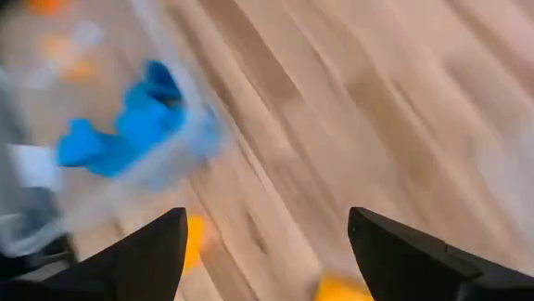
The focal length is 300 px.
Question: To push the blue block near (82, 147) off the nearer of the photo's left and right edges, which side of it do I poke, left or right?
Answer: right

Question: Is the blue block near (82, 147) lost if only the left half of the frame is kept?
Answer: no

